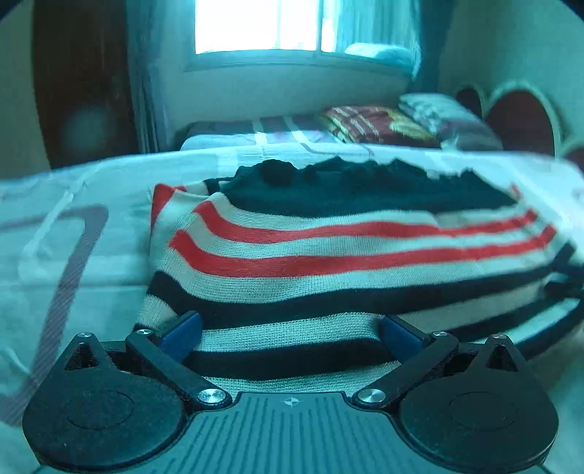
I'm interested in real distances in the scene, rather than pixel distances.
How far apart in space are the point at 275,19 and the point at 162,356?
6.450 ft

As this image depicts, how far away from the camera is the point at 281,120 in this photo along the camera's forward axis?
5.022 ft

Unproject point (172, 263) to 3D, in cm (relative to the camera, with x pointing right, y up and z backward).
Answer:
(-7.0, -0.6, -15.0)

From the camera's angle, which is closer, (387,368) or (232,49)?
(387,368)

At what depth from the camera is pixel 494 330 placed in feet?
0.48

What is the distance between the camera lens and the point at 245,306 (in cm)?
14.7

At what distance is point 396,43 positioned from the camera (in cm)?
216.0

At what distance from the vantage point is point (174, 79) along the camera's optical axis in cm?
129.4

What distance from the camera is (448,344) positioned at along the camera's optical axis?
85 millimetres

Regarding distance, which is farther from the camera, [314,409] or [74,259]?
[74,259]

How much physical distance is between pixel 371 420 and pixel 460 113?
172.6 cm

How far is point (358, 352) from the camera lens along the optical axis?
0.424 feet

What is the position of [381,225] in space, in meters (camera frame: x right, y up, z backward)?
(0.071, 0.022, -0.206)

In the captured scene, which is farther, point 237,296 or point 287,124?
point 287,124

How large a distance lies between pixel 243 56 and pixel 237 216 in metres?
1.63

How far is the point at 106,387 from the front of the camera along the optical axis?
2.29 inches

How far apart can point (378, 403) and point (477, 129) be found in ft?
5.39
